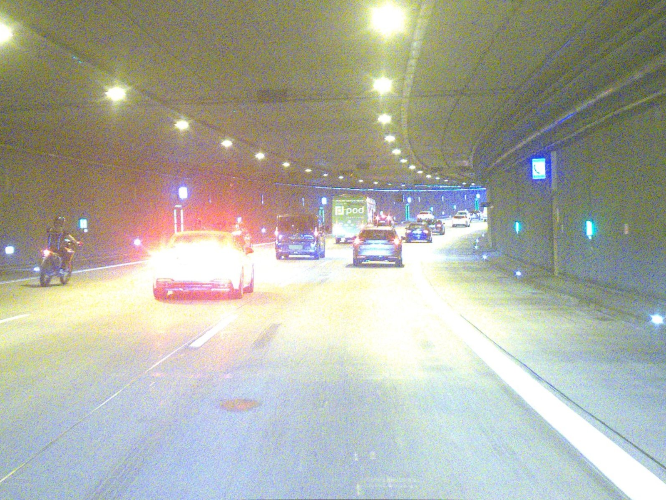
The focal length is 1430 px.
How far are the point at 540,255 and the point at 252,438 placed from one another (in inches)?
1550

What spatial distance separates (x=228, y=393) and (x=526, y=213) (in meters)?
42.9

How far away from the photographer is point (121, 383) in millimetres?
13493

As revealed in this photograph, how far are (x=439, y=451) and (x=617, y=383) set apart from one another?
472cm

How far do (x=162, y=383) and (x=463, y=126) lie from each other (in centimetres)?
4199

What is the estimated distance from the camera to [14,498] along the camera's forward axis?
7.87 m

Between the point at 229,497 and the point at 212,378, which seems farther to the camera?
the point at 212,378

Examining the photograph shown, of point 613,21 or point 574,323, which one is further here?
point 613,21

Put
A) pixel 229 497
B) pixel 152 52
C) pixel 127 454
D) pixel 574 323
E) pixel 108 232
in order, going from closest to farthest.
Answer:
pixel 229 497, pixel 127 454, pixel 574 323, pixel 152 52, pixel 108 232

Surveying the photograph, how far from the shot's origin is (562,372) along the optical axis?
15.1 metres

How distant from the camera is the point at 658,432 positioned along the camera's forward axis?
10.6 meters

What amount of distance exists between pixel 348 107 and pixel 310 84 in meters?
7.75

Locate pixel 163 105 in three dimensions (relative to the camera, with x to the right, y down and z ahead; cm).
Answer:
(-468, -397, 3939)

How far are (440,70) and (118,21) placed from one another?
1126cm

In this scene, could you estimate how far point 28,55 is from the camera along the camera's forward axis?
28662mm

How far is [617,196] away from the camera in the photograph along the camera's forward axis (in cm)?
3043

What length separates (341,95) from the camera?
39635mm

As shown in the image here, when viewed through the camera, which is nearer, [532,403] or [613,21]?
[532,403]

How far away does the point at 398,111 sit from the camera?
45.6 m

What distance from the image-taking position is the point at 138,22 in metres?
24.5

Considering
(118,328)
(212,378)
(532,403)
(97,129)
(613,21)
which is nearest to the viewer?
(532,403)

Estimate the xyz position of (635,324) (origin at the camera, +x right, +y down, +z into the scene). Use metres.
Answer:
(4.75, 1.16, 22.37)

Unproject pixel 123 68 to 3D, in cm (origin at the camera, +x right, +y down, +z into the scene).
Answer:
(-463, -399, 3161)
